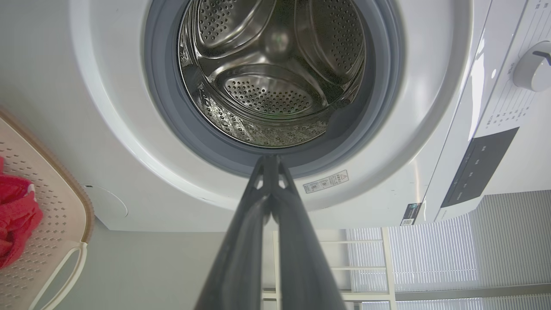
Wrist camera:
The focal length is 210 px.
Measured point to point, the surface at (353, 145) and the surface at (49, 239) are 0.527m apart.
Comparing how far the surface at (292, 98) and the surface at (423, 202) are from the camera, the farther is the surface at (292, 98).
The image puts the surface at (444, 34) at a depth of 0.238m.
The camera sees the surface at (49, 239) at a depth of 0.335m.
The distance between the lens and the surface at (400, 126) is 0.308m.
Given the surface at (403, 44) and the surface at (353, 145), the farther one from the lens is the surface at (353, 145).
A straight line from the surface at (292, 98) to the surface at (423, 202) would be 0.512m long.
